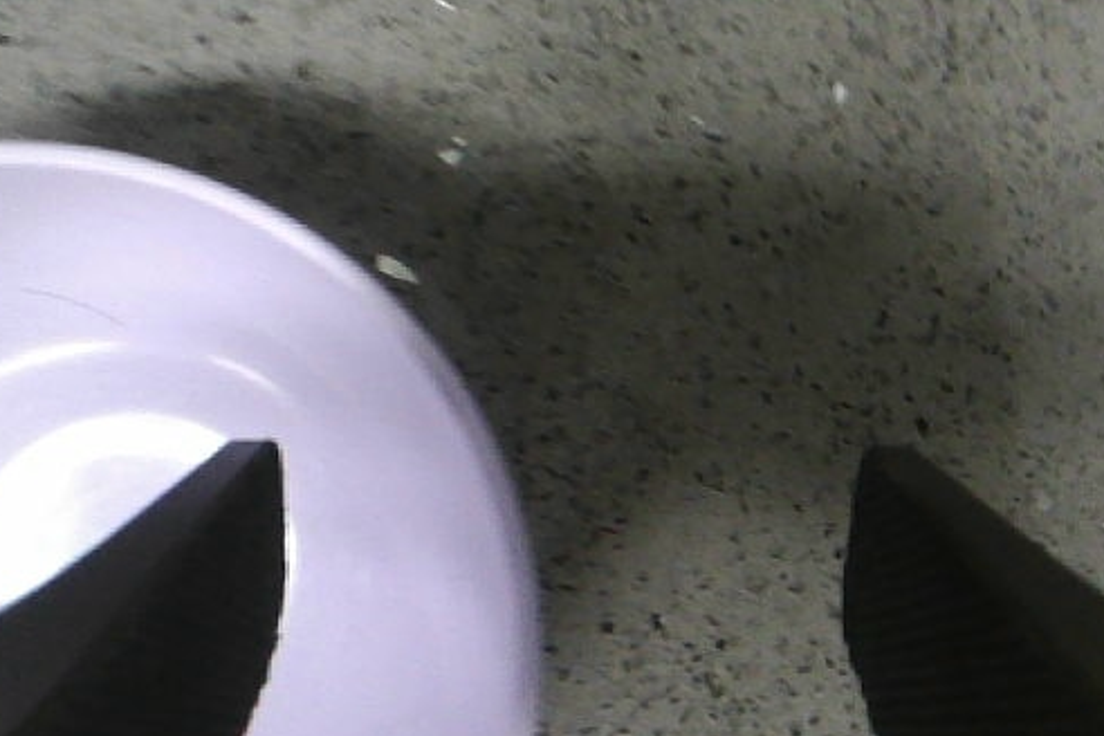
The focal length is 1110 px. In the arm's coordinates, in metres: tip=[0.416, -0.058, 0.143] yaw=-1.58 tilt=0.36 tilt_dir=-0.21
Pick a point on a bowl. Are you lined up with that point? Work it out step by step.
Bowl: at (86, 317)
Where the gripper would land: (534, 406)
Offset right in the picture ≈ -0.073 m
Offset up in the picture ≈ 0.016 m
Picture right, in the arm's axes = (cos(yaw), sin(yaw)) = (cos(-1.58), sin(-1.58)) = (-0.009, -1.000)
Picture up, in the arm's axes = (-sin(yaw), cos(yaw)) = (1.000, -0.009)
Move = offset right * picture right + offset up * picture up = -0.073 * (-0.009, -1.000) + 0.016 * (1.000, -0.009) = (0.017, 0.073) m
Goal = tip + move = (0.416, -0.058) + (0.017, 0.073) = (0.433, 0.015) m
Length of the move = sqrt(0.017^2 + 0.073^2) = 0.075 m
Lined up (within 0.02 m)? 0.075 >= 0.02, so no
